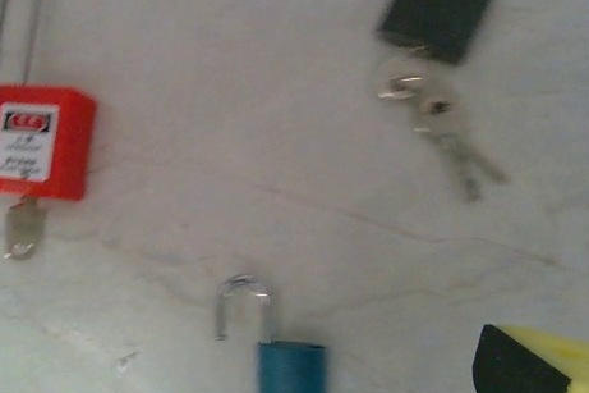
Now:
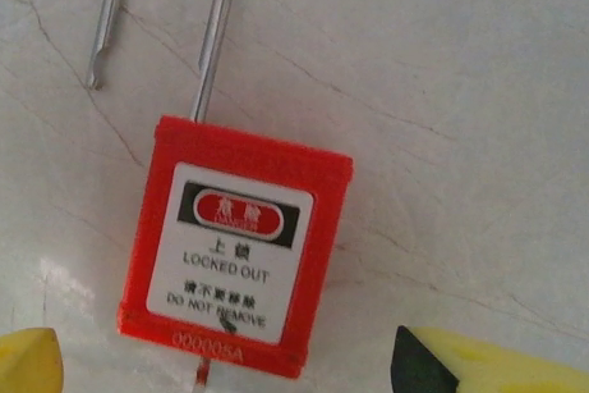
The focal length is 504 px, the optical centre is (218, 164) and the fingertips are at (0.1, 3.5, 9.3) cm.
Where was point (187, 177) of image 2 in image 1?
[6, 109]
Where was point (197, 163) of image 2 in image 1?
[10, 102]
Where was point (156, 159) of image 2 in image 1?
out of view
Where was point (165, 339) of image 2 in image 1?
out of view
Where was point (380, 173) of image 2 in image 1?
[117, 104]
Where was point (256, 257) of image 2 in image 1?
[35, 140]
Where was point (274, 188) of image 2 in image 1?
[41, 106]
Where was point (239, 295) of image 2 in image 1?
[28, 160]
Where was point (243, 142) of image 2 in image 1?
[28, 88]
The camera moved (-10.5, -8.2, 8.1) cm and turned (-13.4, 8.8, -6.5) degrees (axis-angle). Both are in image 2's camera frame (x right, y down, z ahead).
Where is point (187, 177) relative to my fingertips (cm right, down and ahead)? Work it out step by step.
In image 1: (6, 109)
Lens distortion: small
With the camera's turn undone = (6, 109) rotated by (13.4, -8.8, 6.5) degrees = (-94, -59)
Disparity in x = -94 − 187 = -281 px
Pixels from centre = -94 − 218 = -312 px
Depth = (focal length × move right − pixels from centre × move ahead) ÷ disparity = (504 × (-10.5) − (-312) × 8.1) ÷ (-281) = (-5292 − (-2527.2)) ÷ (-281) = -2764.8 ÷ (-281) = 9.8 cm
Right of the camera = (x − centre x) × depth ÷ focal length = (187 − 218) × 9.8 ÷ 504 = -0.6 cm
Down from the camera = (y − centre y) × depth ÷ focal length = (177 − 164) × 9.8 ÷ 504 = 0.3 cm
From the fingertips = (right, down, depth) − fingertips = (-0.6, 0.3, 9.8) − (0.1, 3.5, 9.3) = (-0.7, -3.2, 0.5) cm
If I closed now, would that point be between the fingertips? no
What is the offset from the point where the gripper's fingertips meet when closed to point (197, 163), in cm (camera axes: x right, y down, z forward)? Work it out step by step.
In image 1: (10, 102)
Lens distortion: small
With the camera's turn undone = (10, 102) rotated by (13.4, -8.8, 6.5) degrees = (-89, -67)
Disparity in x = -89 − 197 = -286 px
Pixels from centre = -89 − 218 = -307 px
Depth = (focal length × move right − pixels from centre × move ahead) ÷ disparity = (504 × (-10.5) − (-307) × 8.1) ÷ (-286) = (-5292 − (-2486.7)) ÷ (-286) = -2805.3 ÷ (-286) = 9.8 cm
Right of the camera = (x − centre x) × depth ÷ focal length = (197 − 218) × 9.8 ÷ 504 = -0.4 cm
Down from the camera = (y − centre y) × depth ÷ focal length = (163 − 164) × 9.8 ÷ 504 = 0.0 cm
From the fingertips = (right, down, depth) − fingertips = (-0.4, 0.0, 9.8) − (0.1, 3.5, 9.3) = (-0.5, -3.5, 0.5) cm
If I closed now, would that point be between the fingertips? no
